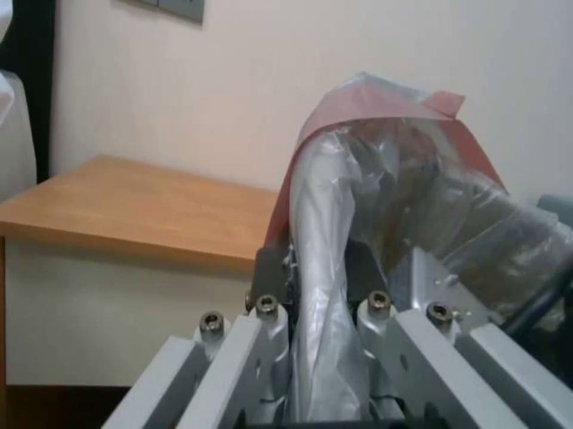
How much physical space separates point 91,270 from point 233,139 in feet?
1.22

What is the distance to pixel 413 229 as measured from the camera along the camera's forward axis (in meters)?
0.17

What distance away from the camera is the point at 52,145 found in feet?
1.84

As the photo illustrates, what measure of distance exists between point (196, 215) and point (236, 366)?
1.265 ft

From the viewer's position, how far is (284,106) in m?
0.66

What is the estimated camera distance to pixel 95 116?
56.8 cm

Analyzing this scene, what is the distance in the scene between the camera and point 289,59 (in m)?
0.63

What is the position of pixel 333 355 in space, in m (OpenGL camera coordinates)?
(0.015, -0.032, -0.090)

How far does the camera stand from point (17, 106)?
0.43 m

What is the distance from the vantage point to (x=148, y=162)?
0.61 metres

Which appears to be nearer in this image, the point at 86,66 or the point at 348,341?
the point at 348,341

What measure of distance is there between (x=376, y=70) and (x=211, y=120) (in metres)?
0.40

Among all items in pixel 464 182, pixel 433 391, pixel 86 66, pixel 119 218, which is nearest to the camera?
pixel 433 391

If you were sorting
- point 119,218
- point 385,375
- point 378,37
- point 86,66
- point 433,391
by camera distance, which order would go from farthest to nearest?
point 378,37 → point 86,66 → point 119,218 → point 385,375 → point 433,391

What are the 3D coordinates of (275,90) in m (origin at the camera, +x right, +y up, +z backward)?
(-0.023, 0.214, -0.643)

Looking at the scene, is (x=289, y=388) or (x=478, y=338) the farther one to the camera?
(x=289, y=388)

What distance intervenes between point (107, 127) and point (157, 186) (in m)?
0.18

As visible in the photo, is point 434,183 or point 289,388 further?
point 434,183

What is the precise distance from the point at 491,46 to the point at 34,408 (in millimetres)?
1091

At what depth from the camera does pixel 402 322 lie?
0.08m

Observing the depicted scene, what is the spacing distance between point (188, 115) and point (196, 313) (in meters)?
0.35

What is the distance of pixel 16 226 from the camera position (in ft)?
1.00

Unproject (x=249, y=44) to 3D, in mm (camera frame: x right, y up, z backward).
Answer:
(-76, 274, -606)
